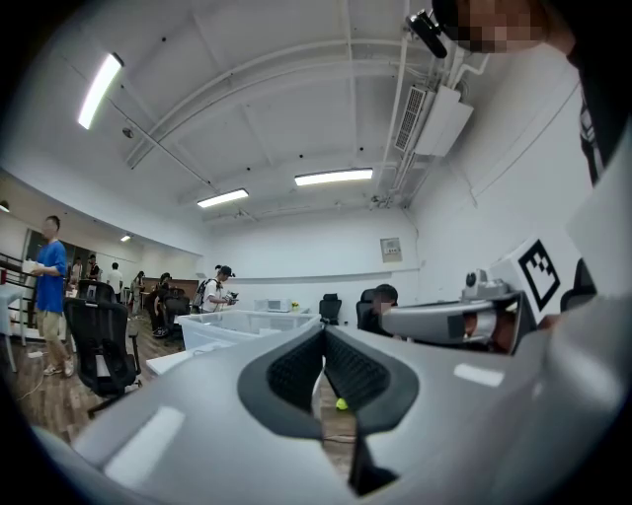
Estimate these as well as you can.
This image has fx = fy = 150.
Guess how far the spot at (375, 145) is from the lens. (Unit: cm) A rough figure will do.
208 centimetres
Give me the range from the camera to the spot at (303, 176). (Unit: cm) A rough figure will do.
204 centimetres
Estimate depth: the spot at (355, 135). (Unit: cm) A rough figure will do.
183 centimetres
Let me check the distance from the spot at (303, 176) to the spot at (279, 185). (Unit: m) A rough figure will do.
1.07 metres
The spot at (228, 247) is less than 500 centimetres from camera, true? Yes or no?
yes
